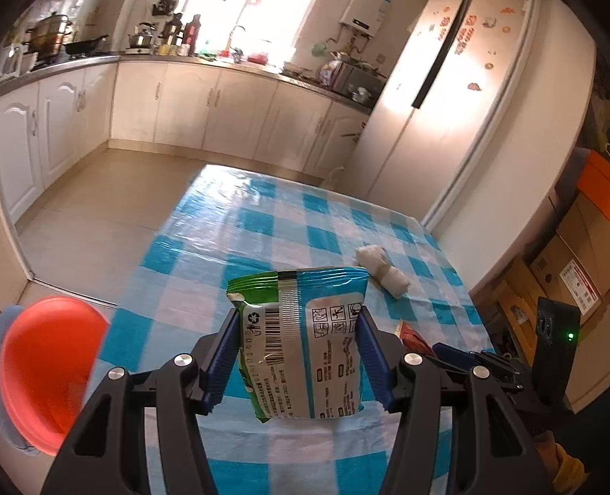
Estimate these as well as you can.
The depth of the point at (502, 234) is 16.0 inches.
The point at (136, 347) sits 6.2 inches from the camera.
Between the point at (135, 153) and the point at (372, 272), the one that lies farther from the camera is the point at (135, 153).
